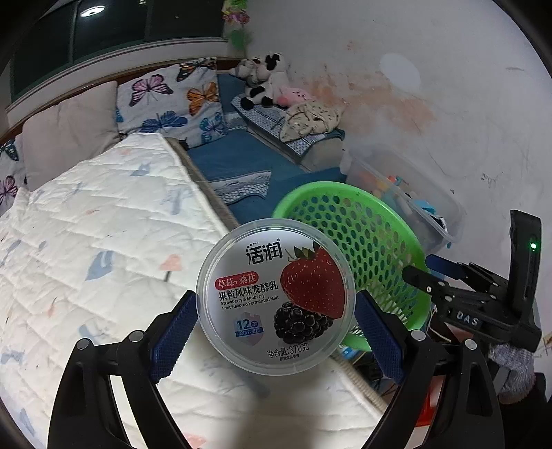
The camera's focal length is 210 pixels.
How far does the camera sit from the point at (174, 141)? ~40.6 cm
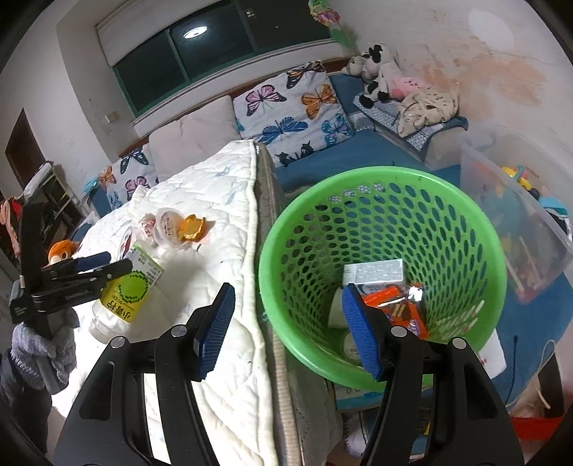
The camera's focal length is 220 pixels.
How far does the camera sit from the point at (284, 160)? ~110.3 cm
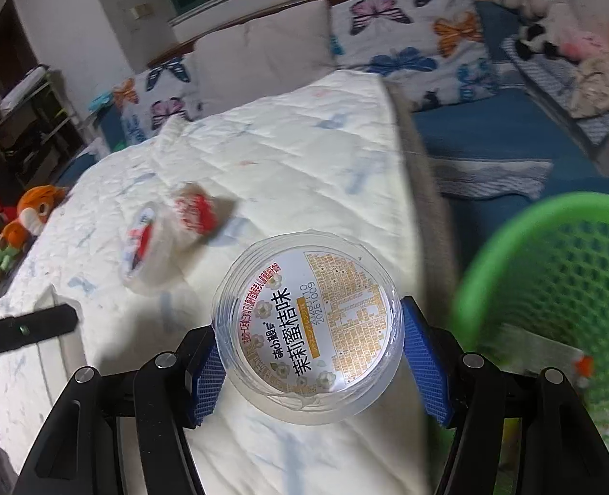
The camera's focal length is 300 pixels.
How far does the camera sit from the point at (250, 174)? ~32.9 cm
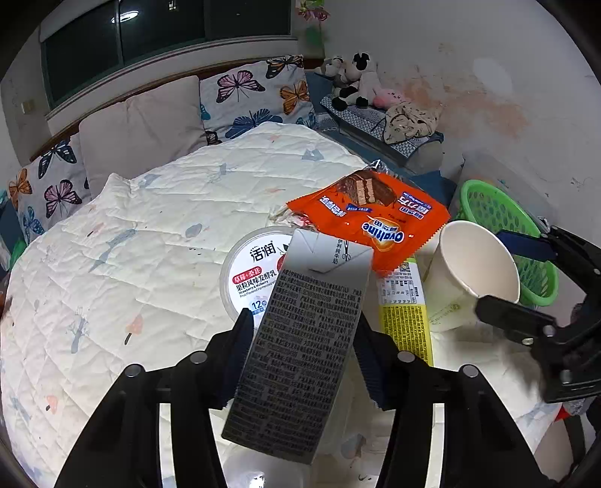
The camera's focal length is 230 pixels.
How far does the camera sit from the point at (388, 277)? ~15.0 cm
